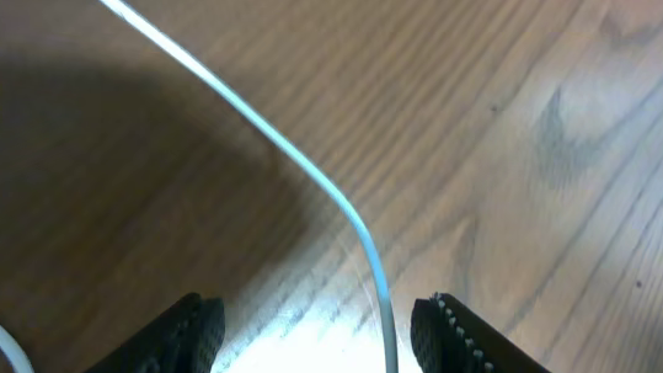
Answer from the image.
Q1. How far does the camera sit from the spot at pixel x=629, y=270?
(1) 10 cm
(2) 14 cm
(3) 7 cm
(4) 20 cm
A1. 4

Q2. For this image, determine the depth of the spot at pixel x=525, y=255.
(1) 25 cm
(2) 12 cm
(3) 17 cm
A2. 3

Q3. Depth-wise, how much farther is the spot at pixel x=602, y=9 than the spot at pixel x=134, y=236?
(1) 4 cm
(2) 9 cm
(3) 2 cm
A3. 2

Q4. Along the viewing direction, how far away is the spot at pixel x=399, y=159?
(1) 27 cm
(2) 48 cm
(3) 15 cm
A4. 3

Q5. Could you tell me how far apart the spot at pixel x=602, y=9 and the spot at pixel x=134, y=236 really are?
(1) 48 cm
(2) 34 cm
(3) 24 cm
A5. 3

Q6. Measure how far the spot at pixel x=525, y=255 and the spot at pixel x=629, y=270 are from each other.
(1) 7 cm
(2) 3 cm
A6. 1

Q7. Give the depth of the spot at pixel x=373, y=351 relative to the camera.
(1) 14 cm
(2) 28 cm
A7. 1

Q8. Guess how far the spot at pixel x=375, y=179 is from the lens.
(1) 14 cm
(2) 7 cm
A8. 1

